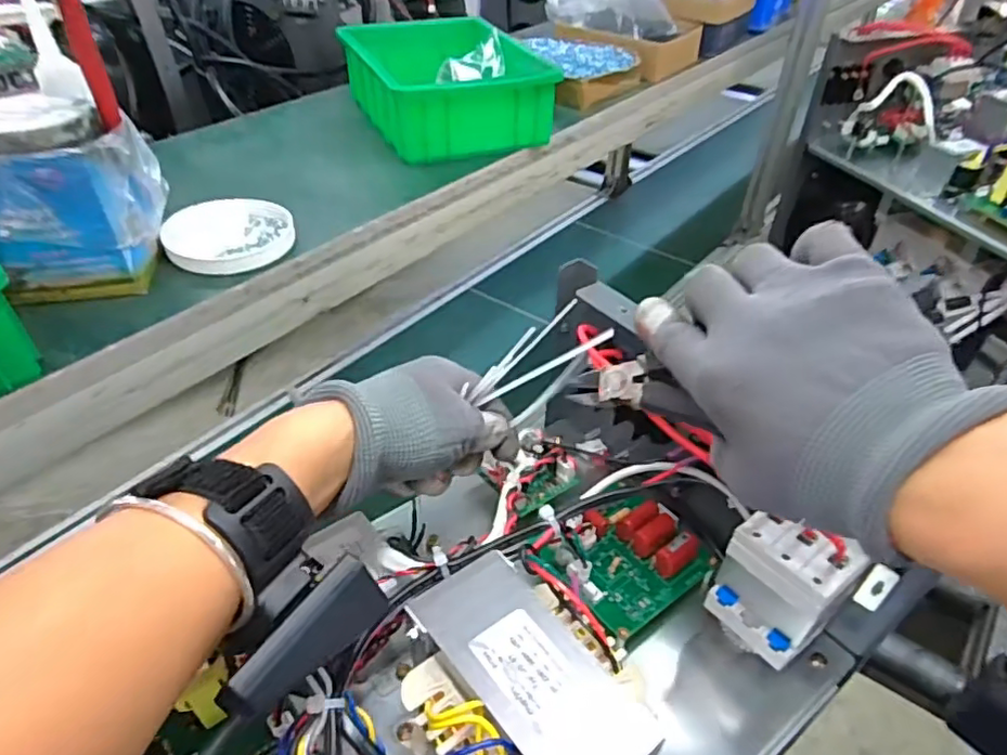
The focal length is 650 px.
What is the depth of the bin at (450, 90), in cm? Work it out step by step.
Opposite edges: (350, 95), (563, 79)
Real span ≈ 23.6 cm
Apparent span = √((563 - 350)² + (95 - 79)²) = 214 px
Depth = focal length × real span / apparent span = 650 × 23.6 / 214 = 71.7 cm
